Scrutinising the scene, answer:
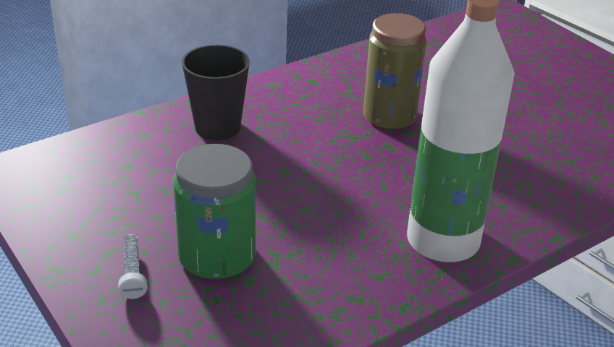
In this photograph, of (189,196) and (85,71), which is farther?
(85,71)

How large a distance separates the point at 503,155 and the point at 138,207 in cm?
49.1

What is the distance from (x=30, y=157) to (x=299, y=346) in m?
0.476

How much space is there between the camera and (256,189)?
1.141m

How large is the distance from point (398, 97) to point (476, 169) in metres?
0.279

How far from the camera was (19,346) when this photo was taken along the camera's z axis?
2.153m

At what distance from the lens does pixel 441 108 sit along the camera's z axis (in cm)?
93.4

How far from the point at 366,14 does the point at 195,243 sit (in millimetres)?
2758

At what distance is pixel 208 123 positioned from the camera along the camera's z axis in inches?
47.43

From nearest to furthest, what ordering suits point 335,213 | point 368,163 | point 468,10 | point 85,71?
point 468,10 → point 335,213 → point 368,163 → point 85,71

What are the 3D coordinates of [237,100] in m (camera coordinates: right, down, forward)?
(-0.093, -0.096, 1.193)

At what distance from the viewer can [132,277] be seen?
96.1cm

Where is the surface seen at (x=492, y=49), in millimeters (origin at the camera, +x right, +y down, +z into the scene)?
(186, -124, 902)

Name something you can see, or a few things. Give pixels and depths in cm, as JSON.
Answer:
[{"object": "jar", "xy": [394, 71], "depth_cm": 119.7}]

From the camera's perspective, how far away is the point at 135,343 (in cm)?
92.8

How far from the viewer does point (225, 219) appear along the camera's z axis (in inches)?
37.47

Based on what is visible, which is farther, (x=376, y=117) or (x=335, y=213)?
(x=376, y=117)

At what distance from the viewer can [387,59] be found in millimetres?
1190
